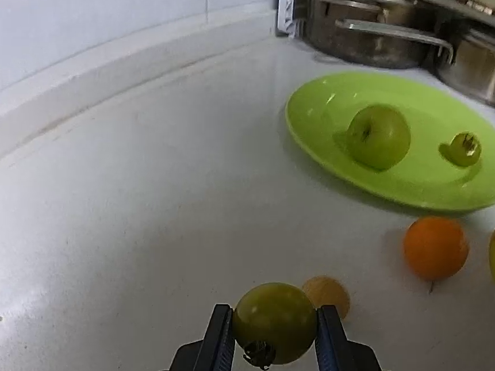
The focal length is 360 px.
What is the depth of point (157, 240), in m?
0.219
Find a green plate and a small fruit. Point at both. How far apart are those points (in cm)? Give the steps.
Green plate: at (324, 105), depth: about 32.6 cm
Small fruit: at (379, 139), depth: about 24.1 cm
Offset across the image: about 6.0 cm
Depth offset = 32.6 - 24.1 = 8.5 cm
Distance = sqrt(offset across the image^2 + depth offset^2) = sqrt(6.0^2 + 8.5^2) = 10.4 cm
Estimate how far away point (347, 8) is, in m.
0.383
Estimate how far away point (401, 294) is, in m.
0.199
